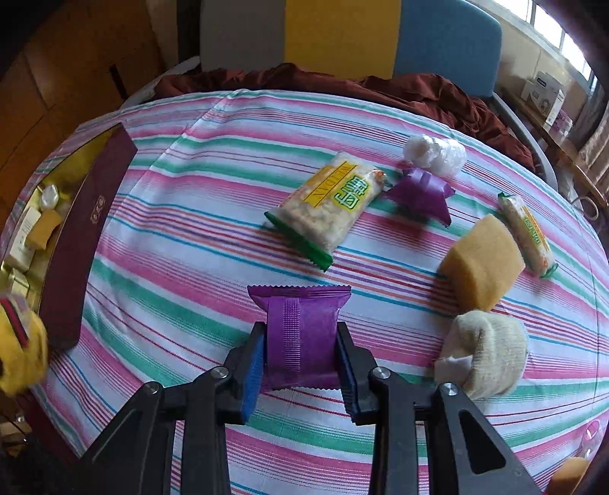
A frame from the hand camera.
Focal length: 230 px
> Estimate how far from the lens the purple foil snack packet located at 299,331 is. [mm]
108 millimetres
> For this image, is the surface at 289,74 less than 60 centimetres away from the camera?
yes
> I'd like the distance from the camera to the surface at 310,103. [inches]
10.6 inches
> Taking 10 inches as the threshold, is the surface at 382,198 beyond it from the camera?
no
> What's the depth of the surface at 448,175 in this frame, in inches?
7.7 inches
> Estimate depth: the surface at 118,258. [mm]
173 millimetres
